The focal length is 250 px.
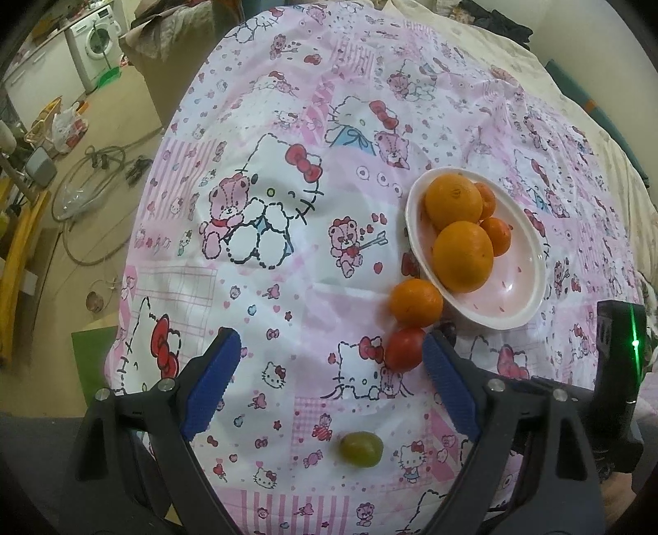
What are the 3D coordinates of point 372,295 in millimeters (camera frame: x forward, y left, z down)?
(208, -35, 26)

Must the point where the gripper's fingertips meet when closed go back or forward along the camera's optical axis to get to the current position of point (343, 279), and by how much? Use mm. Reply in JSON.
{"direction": "forward", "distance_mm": 74}

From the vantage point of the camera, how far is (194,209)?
20.2 centimetres

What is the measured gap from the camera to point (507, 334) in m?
0.216

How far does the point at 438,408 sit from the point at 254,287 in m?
0.184

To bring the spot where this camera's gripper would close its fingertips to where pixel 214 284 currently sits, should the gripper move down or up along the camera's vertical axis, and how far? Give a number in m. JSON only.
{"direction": "up", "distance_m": 0.020}

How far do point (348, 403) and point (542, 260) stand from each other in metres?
0.279

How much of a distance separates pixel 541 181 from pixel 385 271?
38.0 centimetres

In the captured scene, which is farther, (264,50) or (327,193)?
(264,50)

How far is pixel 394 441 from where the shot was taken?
6.42 inches

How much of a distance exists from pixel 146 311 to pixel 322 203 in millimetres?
192

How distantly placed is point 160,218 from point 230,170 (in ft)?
0.312

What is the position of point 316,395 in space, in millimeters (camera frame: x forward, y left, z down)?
(166, 11, 95)

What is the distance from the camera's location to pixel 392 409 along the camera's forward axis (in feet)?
0.580

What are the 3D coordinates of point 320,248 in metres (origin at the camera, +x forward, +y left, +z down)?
(0.210, 0.008, -0.013)

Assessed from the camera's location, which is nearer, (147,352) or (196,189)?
(147,352)

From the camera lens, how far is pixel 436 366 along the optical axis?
0.094 meters

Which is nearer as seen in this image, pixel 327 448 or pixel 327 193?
pixel 327 448

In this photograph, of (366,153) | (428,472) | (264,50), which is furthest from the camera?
(264,50)

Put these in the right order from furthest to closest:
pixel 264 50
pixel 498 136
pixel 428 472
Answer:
pixel 498 136
pixel 264 50
pixel 428 472

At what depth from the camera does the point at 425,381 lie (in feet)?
0.625

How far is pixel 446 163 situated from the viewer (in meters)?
0.277

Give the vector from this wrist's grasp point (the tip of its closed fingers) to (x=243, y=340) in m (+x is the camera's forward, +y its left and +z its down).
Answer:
(0.037, 0.062, 0.019)

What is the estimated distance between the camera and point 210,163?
23.0 cm

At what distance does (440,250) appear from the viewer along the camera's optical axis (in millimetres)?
204

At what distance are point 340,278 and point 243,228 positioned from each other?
90mm

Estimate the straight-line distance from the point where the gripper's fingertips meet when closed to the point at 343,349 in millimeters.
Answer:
65
